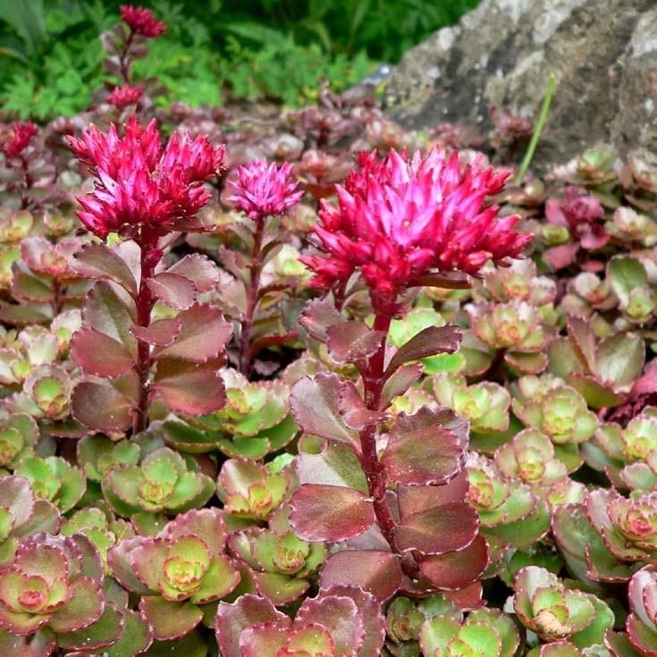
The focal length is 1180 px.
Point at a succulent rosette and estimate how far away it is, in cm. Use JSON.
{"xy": [177, 570], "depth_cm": 30.4}
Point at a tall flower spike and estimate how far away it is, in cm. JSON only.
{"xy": [412, 223], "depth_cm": 26.0}
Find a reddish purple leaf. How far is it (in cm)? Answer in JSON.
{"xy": [425, 447], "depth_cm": 27.8}
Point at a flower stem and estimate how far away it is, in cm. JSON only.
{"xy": [371, 436], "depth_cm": 28.3}
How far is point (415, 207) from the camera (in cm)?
26.0
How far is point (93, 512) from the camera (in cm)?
33.6
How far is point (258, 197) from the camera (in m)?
0.359
